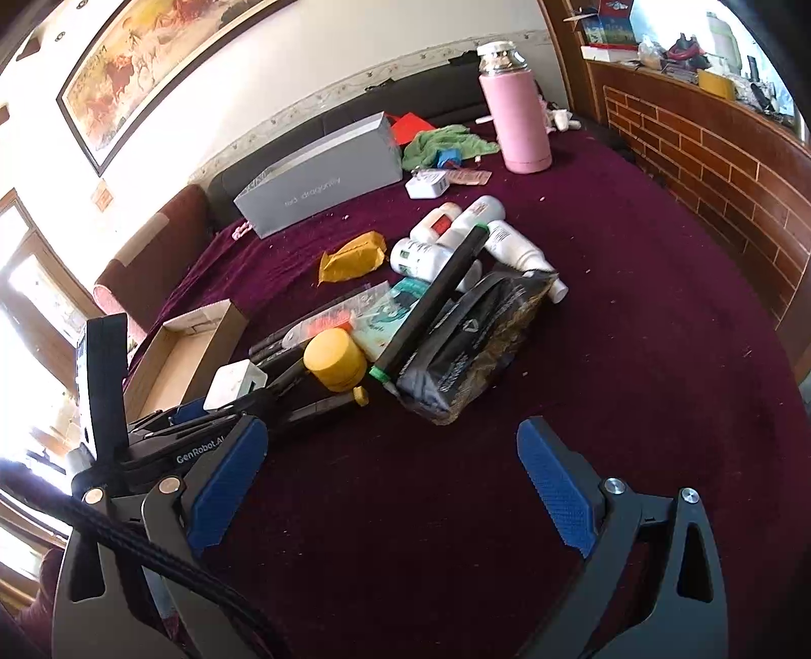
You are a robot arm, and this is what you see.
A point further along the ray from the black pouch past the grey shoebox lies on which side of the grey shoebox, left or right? left
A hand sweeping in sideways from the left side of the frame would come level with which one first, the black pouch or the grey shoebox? the grey shoebox
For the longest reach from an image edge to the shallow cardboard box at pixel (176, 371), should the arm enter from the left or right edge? right
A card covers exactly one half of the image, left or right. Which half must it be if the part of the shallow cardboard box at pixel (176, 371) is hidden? left
